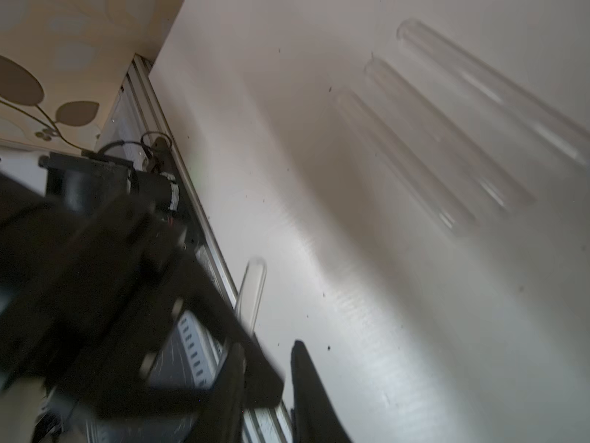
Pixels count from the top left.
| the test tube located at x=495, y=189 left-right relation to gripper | right |
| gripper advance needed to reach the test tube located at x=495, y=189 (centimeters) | 9 |
